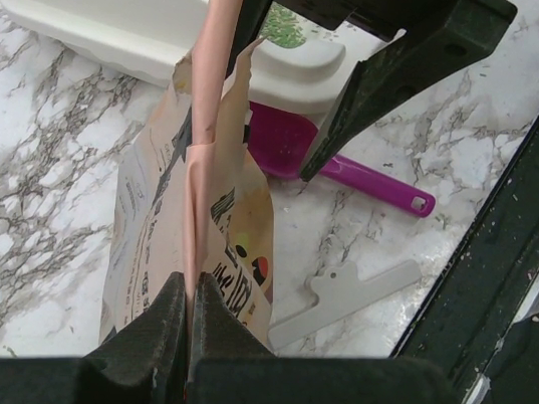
* **left or right the scoop handle at (344, 171):** right
* **required lateral move for the magenta scoop at (283, 132):** right
* **distance camera to the magenta scoop at (283, 132):** 41.4 cm
* **axial distance tip to the scoop handle at (344, 171):** 20.9 cm
